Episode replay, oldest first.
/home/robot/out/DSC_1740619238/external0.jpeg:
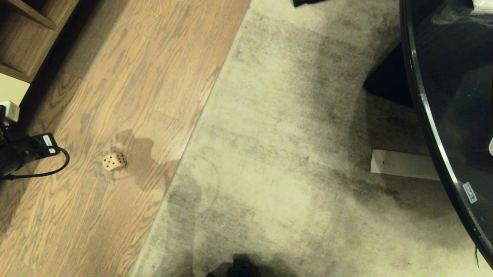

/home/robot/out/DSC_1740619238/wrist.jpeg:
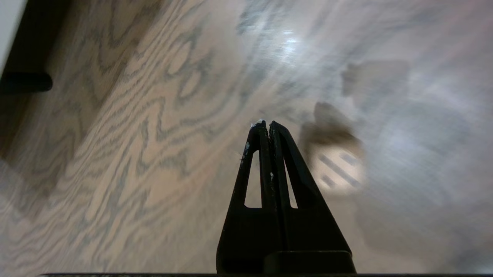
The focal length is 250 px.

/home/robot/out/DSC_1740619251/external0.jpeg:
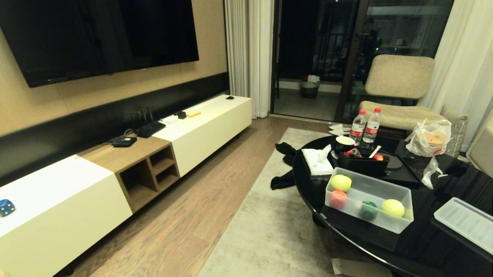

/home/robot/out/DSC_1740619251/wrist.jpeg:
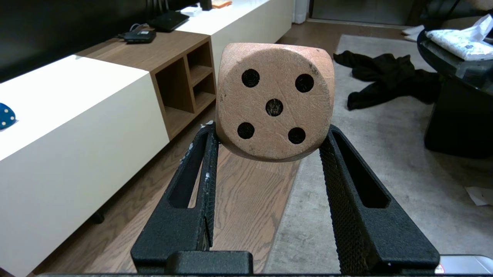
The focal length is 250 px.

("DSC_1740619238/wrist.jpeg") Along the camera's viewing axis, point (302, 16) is 26.4 centimetres out.
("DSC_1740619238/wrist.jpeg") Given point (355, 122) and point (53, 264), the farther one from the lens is point (53, 264).
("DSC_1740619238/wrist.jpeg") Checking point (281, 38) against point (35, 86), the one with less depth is point (281, 38).
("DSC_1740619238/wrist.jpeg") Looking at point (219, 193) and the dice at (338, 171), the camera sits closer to the dice at (338, 171).
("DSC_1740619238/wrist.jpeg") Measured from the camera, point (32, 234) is 50.6 centimetres away.
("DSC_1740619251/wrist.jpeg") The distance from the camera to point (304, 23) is 239.6 centimetres.
